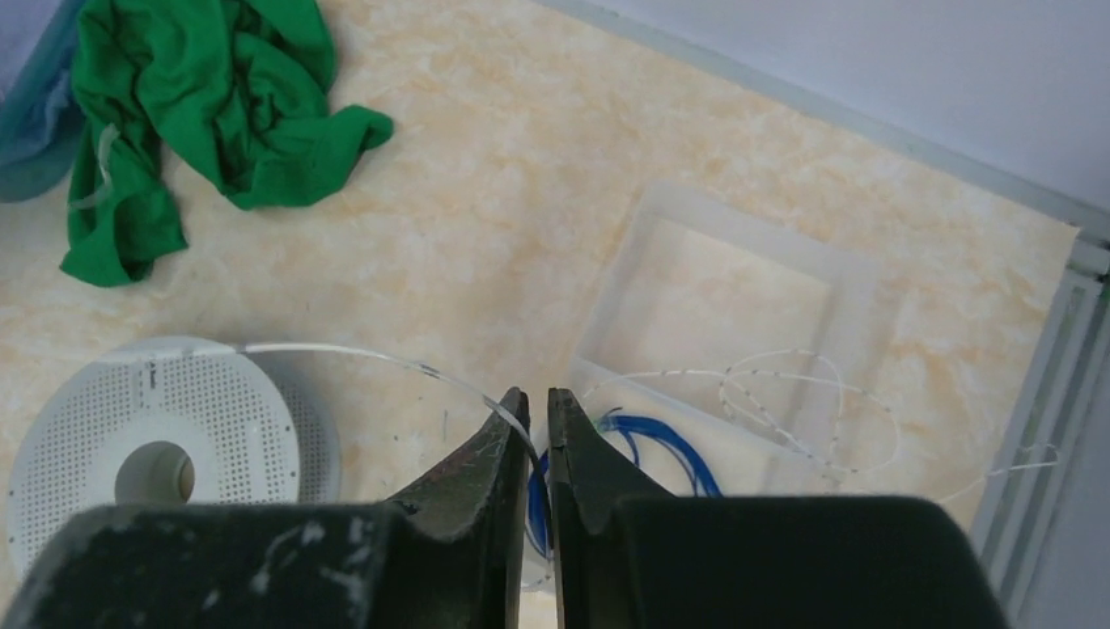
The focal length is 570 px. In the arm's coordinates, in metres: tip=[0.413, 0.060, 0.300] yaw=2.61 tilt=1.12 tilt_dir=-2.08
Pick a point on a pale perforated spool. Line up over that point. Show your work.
Pale perforated spool: pixel (202, 402)
Where the gripper would land: (562, 442)
Gap right in the picture ≈ -0.243 m
Gap up in the picture ≈ 0.023 m
Picture right, in the arm's axes = (cos(yaw), sin(yaw)) = (cos(2.61), sin(2.61)) = (-0.862, 0.507)
Picture up, in the arm's axes = (-sin(yaw), cos(yaw)) = (-0.507, -0.862)
Move = gap right * picture right + gap up * picture up = -0.243 * (-0.862, 0.507) + 0.023 * (-0.507, -0.862) = (0.198, -0.143) m
Goal = tip + move = (0.413, 0.060) + (0.198, -0.143) = (0.611, -0.083) m
Distance to move = sqrt(0.198^2 + (-0.143)^2) = 0.244 m
Lined up to begin with (within 0.02 m)? 0.244 >= 0.02, so no
